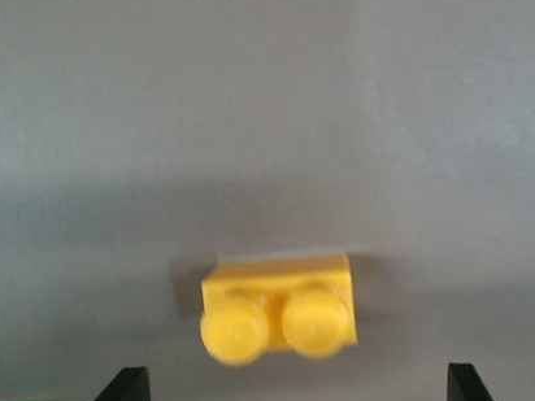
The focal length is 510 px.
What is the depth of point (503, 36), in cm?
24.6
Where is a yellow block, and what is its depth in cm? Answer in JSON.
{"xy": [292, 303], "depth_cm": 20.4}
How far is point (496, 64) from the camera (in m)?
0.246
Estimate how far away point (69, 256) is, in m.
0.242
